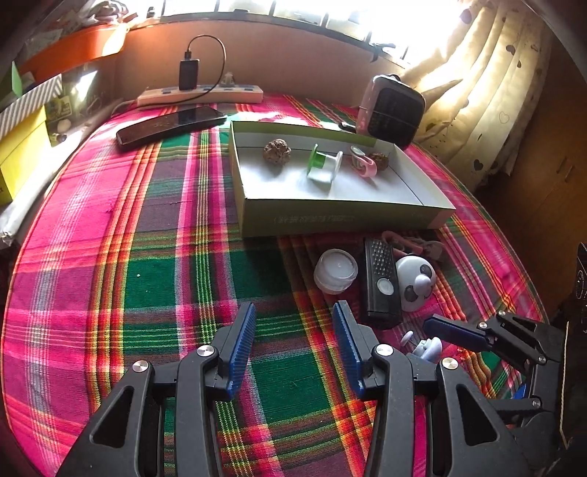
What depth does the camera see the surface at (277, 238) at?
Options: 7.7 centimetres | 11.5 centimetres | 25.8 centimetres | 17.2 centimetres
17.2 centimetres

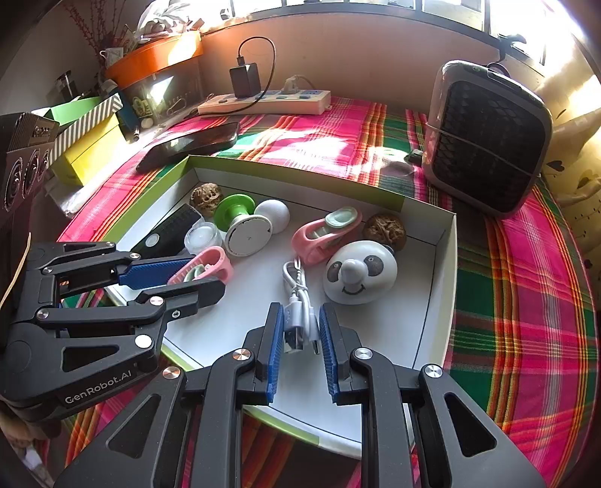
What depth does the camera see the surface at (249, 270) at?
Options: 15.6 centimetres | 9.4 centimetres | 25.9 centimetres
15.6 centimetres

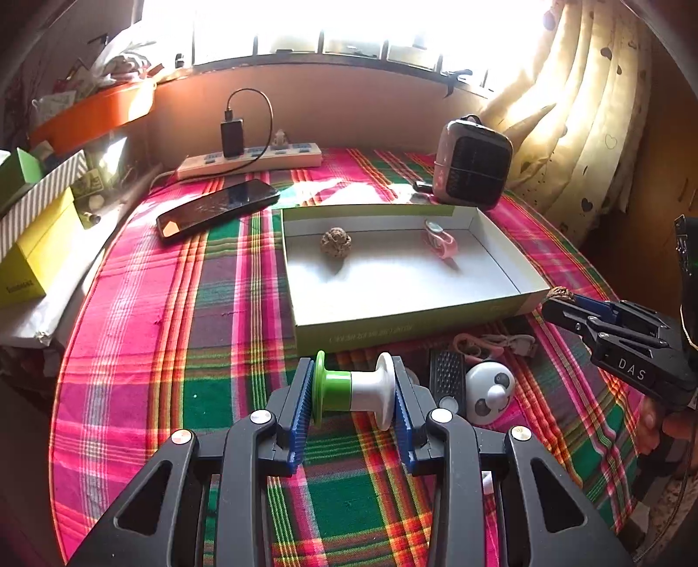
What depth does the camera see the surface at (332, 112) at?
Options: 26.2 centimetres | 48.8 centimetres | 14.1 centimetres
48.8 centimetres

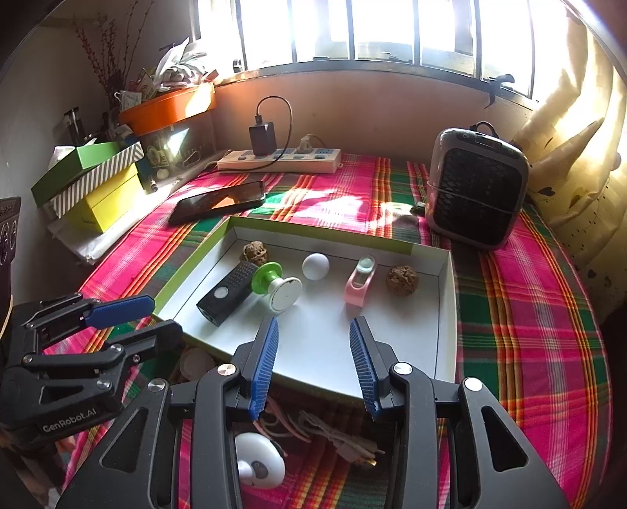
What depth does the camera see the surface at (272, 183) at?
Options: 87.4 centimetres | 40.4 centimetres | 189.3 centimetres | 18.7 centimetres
40.4 centimetres

